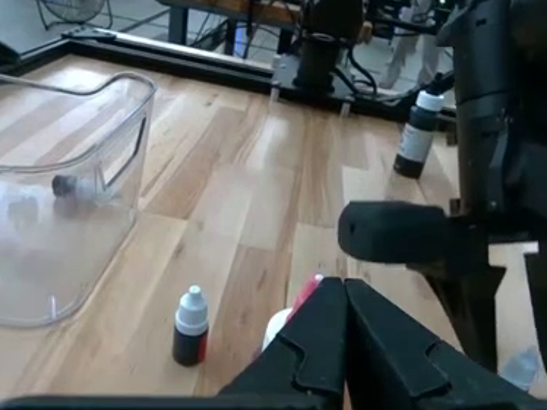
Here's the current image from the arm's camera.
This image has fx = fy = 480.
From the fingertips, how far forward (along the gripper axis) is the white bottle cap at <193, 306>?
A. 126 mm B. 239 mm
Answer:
A
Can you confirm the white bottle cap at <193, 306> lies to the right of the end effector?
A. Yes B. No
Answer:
B
